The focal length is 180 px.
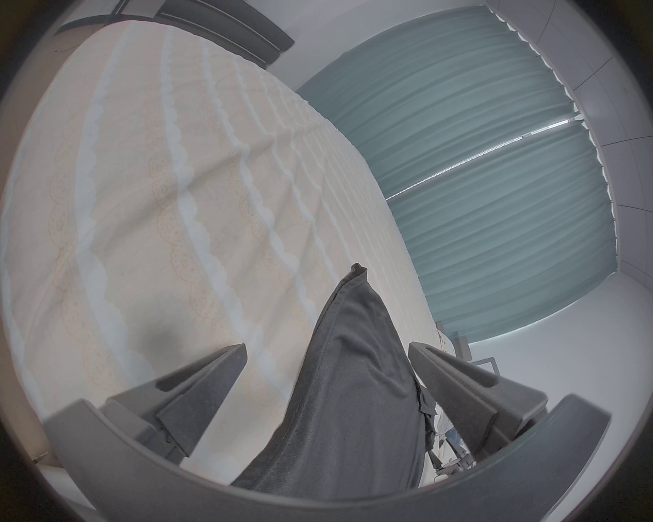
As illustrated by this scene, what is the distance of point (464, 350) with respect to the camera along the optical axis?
1330 millimetres

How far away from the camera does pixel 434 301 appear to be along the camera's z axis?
1.519 m

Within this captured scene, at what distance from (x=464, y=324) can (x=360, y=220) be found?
1800mm

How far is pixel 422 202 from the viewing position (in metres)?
1.358

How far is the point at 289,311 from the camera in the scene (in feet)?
0.519

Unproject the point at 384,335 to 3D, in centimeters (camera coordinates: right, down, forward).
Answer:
(10.5, 13.5, 29.5)

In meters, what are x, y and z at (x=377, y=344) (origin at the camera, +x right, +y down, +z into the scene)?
(0.084, 0.135, 0.264)

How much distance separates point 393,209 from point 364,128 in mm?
810

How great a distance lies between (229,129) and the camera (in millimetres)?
163

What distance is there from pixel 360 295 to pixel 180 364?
0.241 meters

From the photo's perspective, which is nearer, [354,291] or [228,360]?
[228,360]

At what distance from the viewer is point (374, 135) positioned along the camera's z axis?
1.362 m

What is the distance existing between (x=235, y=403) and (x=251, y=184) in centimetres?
19.7

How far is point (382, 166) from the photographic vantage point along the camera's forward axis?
55.84 inches

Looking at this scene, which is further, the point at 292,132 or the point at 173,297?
the point at 292,132

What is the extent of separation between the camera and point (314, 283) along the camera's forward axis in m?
0.201

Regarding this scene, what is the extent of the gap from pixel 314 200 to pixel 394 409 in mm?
394

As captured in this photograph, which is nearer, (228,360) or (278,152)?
(228,360)

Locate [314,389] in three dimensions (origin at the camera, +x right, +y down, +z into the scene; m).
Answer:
(-0.010, 0.116, 0.137)

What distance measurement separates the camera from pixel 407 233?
1.488 m

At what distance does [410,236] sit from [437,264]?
0.362 metres

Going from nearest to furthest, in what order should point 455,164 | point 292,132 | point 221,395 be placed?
point 221,395 → point 292,132 → point 455,164

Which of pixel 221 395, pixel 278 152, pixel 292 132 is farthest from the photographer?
pixel 292 132
